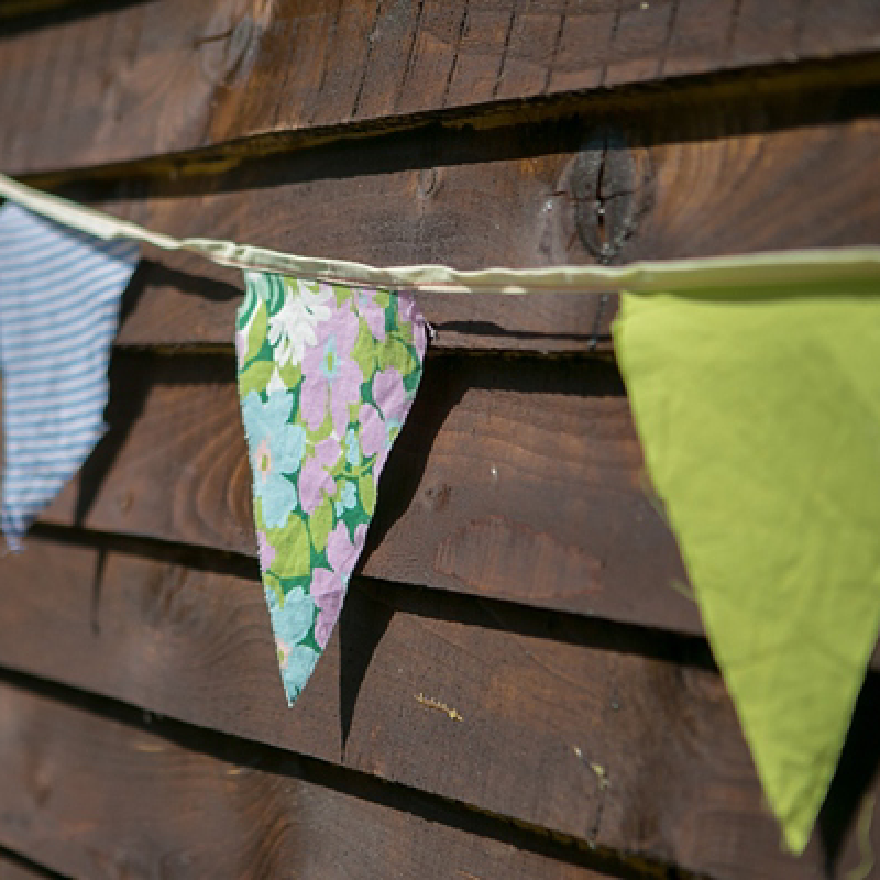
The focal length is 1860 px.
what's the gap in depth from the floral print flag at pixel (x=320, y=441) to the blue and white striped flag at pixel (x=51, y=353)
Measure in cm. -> 18.2 cm
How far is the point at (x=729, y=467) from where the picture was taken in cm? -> 73.3 cm
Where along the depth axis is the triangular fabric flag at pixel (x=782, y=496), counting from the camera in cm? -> 72.4 cm
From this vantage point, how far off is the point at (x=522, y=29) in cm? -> 85.5 cm
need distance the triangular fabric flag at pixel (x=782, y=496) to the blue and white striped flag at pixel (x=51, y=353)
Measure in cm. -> 48.9 cm
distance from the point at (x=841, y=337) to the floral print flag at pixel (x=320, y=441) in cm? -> 27.2 cm
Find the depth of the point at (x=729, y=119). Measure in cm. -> 79.3 cm
